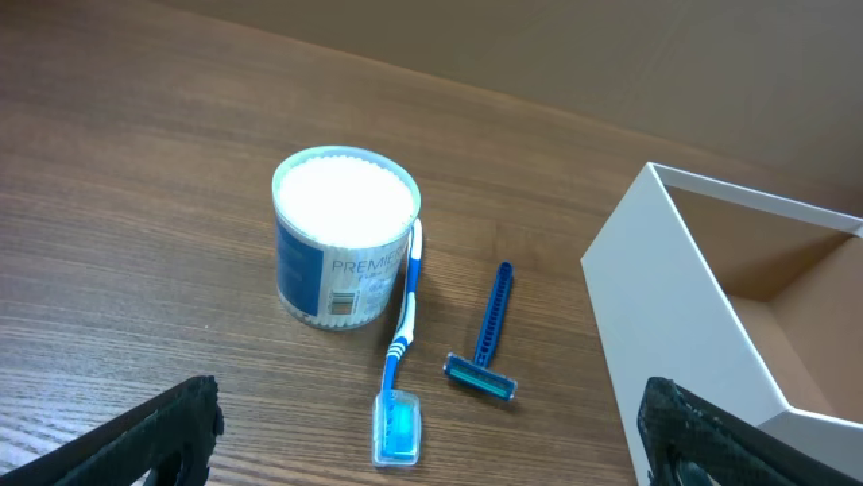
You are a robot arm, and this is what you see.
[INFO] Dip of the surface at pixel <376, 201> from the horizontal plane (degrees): 5
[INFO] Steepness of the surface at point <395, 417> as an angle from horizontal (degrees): 8
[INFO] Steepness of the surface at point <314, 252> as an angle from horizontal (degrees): 87
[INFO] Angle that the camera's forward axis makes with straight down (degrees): 48
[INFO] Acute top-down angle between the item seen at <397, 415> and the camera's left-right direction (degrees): 89
